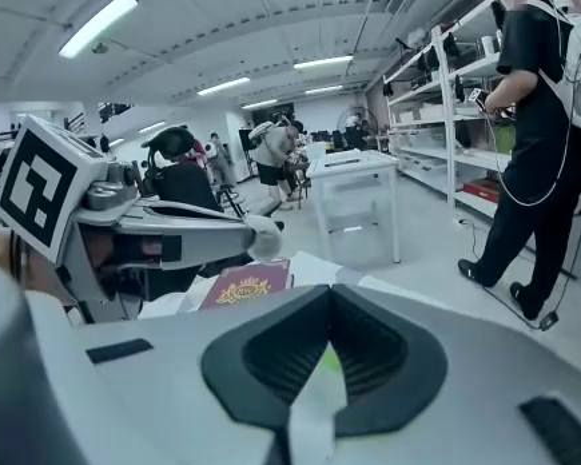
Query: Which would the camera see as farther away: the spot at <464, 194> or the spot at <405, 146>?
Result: spot at <405, 146>
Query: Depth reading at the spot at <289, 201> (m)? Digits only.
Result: 3.48
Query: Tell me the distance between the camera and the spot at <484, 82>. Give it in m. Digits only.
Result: 1.12
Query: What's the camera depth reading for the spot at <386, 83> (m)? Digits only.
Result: 2.60
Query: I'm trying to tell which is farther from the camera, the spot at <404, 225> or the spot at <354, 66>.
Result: spot at <354, 66>
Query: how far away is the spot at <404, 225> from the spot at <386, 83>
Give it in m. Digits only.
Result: 2.68
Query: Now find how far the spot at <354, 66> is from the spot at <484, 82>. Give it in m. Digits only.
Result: 3.30
